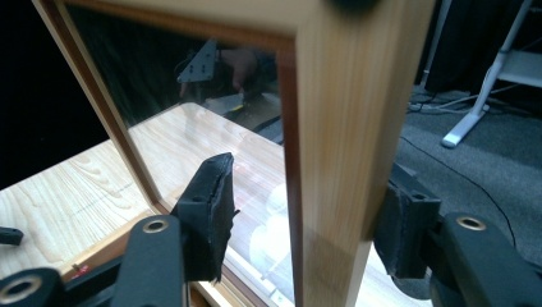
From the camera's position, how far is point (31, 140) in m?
0.970

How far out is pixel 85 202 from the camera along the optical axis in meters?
0.415

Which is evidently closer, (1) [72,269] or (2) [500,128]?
(1) [72,269]

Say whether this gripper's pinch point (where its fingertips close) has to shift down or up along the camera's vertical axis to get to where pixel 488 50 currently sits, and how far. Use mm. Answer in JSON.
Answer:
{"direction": "up", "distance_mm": 617}

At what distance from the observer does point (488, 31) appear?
1.580 meters

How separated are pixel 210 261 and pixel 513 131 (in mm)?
1978

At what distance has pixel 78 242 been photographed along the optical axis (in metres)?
0.360

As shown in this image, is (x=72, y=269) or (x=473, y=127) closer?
(x=72, y=269)

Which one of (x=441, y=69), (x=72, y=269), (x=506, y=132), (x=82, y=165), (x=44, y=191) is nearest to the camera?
(x=72, y=269)

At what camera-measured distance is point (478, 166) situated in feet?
4.325

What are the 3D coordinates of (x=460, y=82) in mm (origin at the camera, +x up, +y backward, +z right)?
(464, -1805, 1245)

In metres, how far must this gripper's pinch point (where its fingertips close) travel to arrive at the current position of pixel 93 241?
0.362

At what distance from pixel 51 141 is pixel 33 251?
33.17 inches

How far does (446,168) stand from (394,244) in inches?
58.93

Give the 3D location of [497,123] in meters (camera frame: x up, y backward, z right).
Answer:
(0.171, -1.577, 1.300)

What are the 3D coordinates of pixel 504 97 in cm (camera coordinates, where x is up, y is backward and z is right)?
(33.8, -167.8, 142.3)

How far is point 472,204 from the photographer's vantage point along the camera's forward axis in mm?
1157

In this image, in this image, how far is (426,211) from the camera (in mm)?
70

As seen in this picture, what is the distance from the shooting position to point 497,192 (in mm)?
1193

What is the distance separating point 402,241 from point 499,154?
1.714 m

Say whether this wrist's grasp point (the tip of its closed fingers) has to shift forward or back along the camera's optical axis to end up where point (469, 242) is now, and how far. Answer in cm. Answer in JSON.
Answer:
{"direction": "back", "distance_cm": 5.4}

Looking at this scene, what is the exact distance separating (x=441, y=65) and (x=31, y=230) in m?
2.094

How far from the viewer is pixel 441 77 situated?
180.8 cm

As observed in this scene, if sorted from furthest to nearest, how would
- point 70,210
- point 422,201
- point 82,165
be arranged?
point 82,165 > point 70,210 > point 422,201

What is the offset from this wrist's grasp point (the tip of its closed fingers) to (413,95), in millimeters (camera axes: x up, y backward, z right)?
(400, -1764, 961)

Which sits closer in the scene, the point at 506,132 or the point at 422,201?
the point at 422,201

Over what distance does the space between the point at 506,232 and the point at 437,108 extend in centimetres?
91.3
